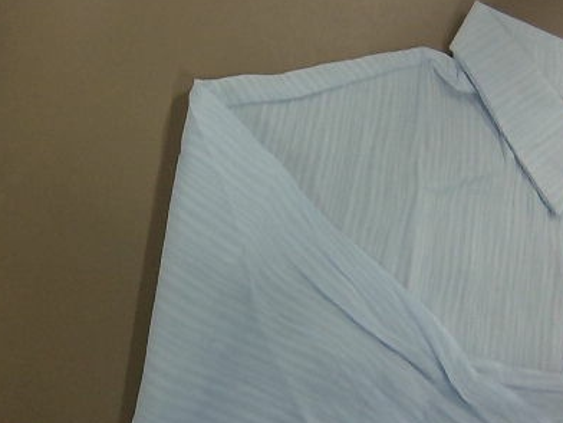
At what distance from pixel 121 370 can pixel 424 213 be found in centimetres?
19.0

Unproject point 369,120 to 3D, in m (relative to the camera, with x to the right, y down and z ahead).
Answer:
(0.050, -0.052, 0.387)

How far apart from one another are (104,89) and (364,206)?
0.506 ft

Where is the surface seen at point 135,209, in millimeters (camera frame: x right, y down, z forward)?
(-72, -1, 328)

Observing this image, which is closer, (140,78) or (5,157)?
(5,157)

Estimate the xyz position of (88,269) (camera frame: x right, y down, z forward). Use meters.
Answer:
(-0.092, 0.028, 0.314)

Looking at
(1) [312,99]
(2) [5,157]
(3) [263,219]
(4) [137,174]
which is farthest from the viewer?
(1) [312,99]

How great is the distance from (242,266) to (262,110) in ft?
0.282

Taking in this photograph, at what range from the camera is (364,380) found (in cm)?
35.8

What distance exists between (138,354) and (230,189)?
0.313 feet

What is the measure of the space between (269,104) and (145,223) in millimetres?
96

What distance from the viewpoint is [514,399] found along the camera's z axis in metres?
0.391

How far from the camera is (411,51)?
405 millimetres

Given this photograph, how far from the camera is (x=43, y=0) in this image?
1.070ft

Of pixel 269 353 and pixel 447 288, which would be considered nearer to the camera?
pixel 269 353

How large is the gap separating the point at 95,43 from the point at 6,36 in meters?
0.044

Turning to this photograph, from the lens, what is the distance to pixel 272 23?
0.374 m

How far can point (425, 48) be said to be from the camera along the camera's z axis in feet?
1.339

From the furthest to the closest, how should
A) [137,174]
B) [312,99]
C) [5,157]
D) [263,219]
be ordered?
[312,99]
[263,219]
[137,174]
[5,157]

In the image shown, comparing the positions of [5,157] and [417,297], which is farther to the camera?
[417,297]

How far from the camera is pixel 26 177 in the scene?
0.310 m

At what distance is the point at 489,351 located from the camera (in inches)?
15.45

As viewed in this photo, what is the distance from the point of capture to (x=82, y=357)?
1.008ft
